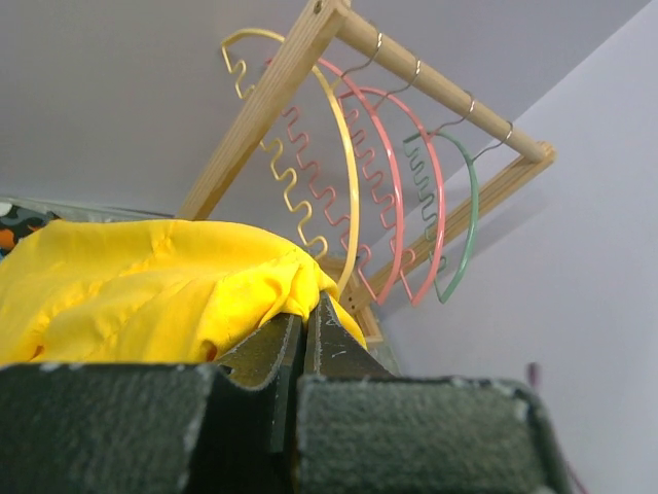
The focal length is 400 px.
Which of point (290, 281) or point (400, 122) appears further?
point (400, 122)

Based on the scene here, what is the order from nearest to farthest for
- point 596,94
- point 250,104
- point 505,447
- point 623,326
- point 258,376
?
point 505,447 → point 258,376 → point 250,104 → point 623,326 → point 596,94

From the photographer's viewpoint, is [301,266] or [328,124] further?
[328,124]

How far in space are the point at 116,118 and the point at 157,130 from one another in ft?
0.21

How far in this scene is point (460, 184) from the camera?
1.00 metres

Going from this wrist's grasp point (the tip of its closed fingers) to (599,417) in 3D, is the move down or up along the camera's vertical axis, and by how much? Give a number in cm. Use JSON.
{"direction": "down", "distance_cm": 29.5}

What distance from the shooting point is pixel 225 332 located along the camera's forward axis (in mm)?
113

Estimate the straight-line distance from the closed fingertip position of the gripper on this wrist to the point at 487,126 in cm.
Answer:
52.9

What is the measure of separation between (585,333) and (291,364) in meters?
0.87

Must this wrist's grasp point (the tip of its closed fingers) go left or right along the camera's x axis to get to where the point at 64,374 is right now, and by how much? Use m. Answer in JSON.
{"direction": "left", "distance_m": 0.016}

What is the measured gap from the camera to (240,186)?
2.854ft

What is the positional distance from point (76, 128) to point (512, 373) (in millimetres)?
945

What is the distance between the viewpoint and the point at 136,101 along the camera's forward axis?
615 mm

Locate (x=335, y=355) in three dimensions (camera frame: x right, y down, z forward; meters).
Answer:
(0.002, 0.022, 0.084)

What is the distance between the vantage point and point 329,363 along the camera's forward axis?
3.11 inches

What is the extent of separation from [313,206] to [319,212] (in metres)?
0.04

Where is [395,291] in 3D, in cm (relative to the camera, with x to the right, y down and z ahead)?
(18.8, 11.7, 111.9)

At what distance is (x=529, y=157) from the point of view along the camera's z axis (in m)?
0.69

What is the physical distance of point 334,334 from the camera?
9.6 centimetres

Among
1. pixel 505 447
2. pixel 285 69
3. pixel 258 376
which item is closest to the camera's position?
pixel 505 447

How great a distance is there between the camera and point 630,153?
29.57 inches

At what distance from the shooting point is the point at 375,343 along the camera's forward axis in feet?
3.16

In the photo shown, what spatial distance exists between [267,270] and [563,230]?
2.840 feet

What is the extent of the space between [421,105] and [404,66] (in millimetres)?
326

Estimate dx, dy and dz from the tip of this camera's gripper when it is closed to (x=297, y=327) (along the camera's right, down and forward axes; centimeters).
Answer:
(-0.2, 0.2, -4.7)

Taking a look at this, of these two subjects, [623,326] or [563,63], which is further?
[563,63]

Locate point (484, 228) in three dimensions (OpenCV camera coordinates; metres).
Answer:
(0.371, -0.049, 0.947)
